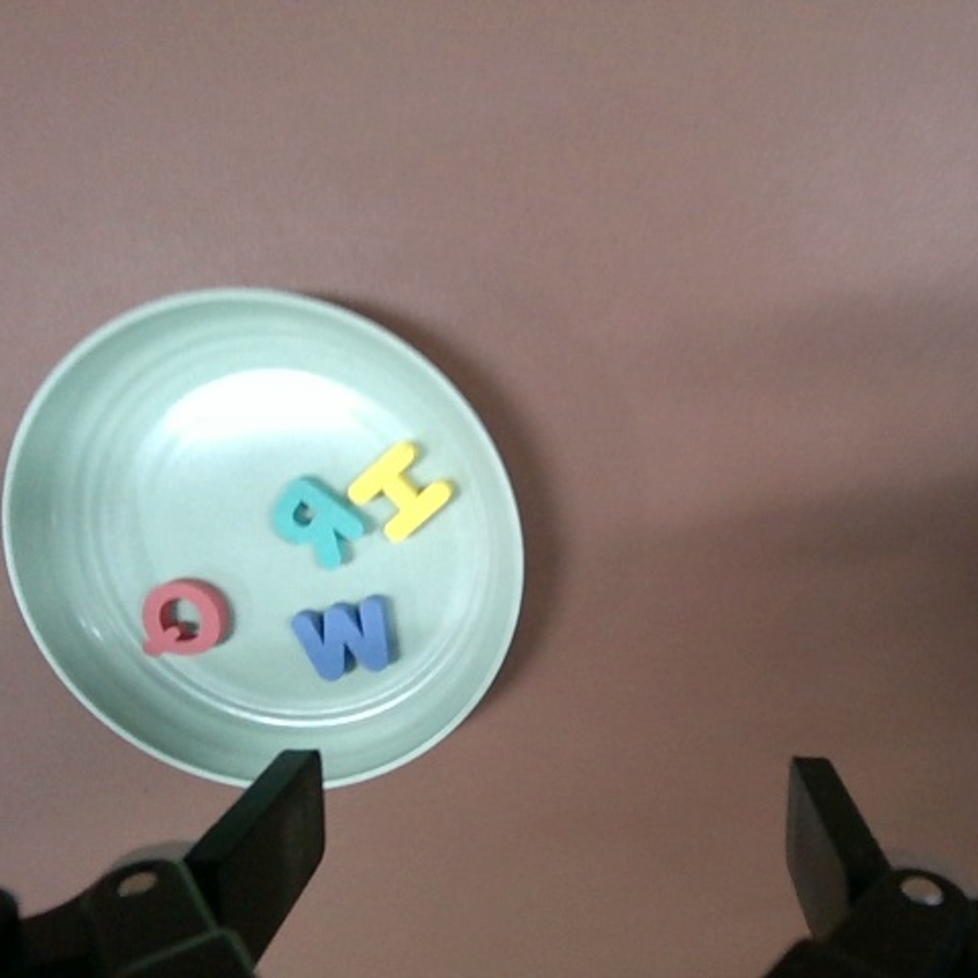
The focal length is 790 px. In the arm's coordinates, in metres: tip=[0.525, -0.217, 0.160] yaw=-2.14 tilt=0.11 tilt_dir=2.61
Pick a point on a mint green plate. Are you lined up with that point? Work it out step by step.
Mint green plate: at (113, 408)
Spot straight below the gripper: (580, 566)
Error right in the image ≈ -0.178 m
Error up in the image ≈ 0.071 m
Image right, in the arm's axes = (cos(yaw), sin(yaw)) = (cos(-2.14), sin(-2.14)) = (-0.539, -0.842)
Image up, in the arm's axes = (-sin(yaw), cos(yaw)) = (0.842, -0.539)
Move = error right × image right + error up × image up = -0.178 × (-0.539, -0.842) + 0.071 × (0.842, -0.539) = (0.156, 0.112) m
Goal = tip + move = (0.525, -0.217) + (0.156, 0.112) = (0.681, -0.105) m
Distance to move = √(0.156² + 0.112²) = 0.192 m
Lined up (within 0.02 m)? 0.192 ≥ 0.02, so no
